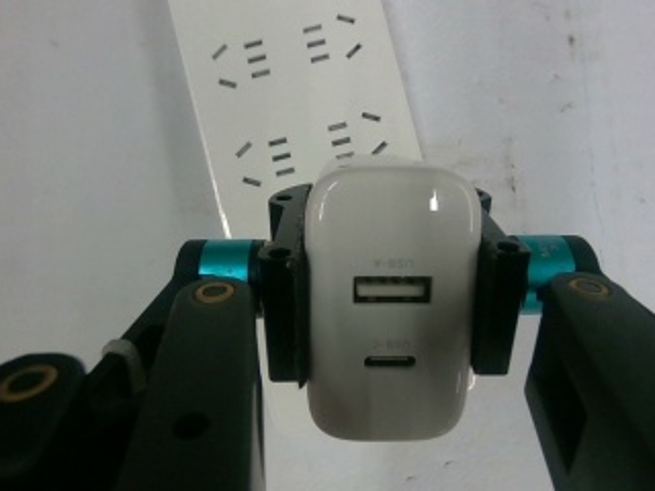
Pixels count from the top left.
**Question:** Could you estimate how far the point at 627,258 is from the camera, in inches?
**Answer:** Around 7.9 in

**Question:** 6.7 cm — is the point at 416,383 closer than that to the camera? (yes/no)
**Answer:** No

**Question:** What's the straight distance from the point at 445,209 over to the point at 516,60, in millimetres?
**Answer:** Around 159 mm

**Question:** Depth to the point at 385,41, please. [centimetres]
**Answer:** Around 17.9 cm

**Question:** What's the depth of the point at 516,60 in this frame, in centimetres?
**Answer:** Around 20.6 cm

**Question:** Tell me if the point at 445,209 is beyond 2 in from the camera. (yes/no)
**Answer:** Yes

